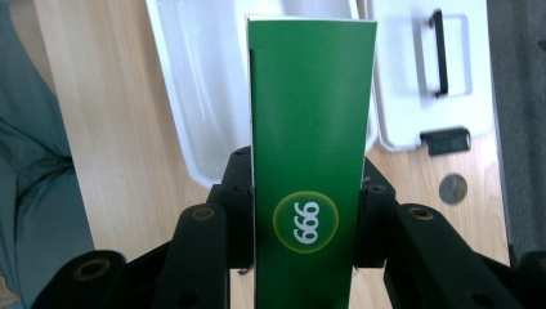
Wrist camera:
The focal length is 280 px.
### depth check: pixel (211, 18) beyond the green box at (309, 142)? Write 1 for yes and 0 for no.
1

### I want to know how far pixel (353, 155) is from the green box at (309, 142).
0.012 m

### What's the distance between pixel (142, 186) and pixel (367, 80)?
0.346 m

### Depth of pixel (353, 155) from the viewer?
0.075 m

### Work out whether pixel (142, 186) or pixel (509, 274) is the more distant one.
Pixel (142, 186)

